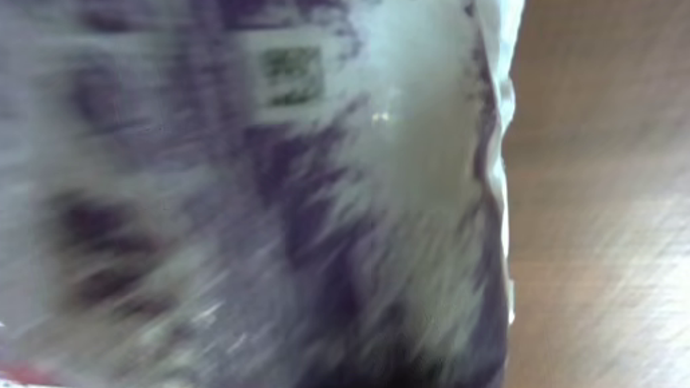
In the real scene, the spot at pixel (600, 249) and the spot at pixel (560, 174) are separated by twenty-two millimetres, point to point.
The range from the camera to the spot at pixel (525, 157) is ninety-four millimetres.
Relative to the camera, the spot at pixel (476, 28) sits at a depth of eighty-four millimetres.
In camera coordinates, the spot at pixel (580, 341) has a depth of one hundred eleven millimetres.
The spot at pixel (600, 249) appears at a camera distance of ninety-eight millimetres.
